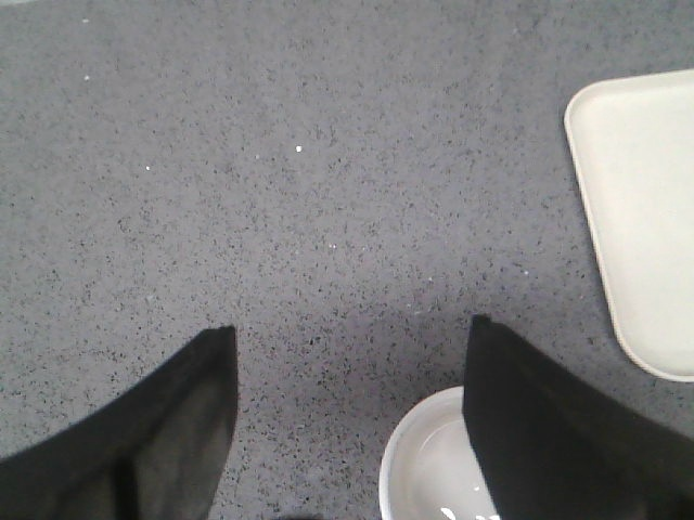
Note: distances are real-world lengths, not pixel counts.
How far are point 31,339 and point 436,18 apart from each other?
421 mm

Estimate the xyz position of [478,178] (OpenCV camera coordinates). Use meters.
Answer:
(0.098, -0.043, 0.399)

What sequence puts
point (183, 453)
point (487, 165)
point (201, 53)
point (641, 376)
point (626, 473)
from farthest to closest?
point (201, 53)
point (487, 165)
point (641, 376)
point (183, 453)
point (626, 473)

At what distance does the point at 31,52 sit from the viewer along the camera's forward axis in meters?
0.537

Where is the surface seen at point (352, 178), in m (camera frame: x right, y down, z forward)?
(0.004, -0.046, 0.418)

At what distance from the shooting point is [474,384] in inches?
4.49

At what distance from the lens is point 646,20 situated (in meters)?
0.429

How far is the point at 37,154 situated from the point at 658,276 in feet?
1.672

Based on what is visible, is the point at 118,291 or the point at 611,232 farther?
the point at 118,291

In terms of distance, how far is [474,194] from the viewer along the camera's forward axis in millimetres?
395

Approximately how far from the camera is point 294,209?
0.416 meters

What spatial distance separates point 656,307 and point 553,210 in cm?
8.9

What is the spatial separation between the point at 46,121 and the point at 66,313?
0.195 m

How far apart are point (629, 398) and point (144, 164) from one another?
0.403 meters

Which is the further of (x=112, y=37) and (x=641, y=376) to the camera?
(x=112, y=37)

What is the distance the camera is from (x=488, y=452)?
106 millimetres

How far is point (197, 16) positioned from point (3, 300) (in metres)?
0.307

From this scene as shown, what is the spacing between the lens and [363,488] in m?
0.331

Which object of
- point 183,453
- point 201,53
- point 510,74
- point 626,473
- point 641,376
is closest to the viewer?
point 626,473

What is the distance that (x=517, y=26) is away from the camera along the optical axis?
44.9 centimetres

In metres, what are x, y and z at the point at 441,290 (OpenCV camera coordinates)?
(0.066, 0.038, 0.371)

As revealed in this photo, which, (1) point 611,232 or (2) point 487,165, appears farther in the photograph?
(2) point 487,165

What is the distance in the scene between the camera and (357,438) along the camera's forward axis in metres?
0.343
